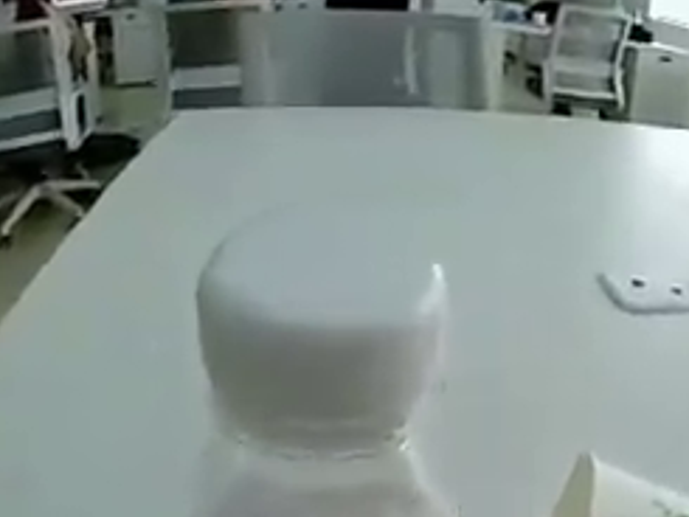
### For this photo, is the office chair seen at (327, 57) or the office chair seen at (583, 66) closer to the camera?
the office chair seen at (327, 57)

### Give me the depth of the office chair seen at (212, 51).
2224 millimeters

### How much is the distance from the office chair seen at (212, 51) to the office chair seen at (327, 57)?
1521 millimeters

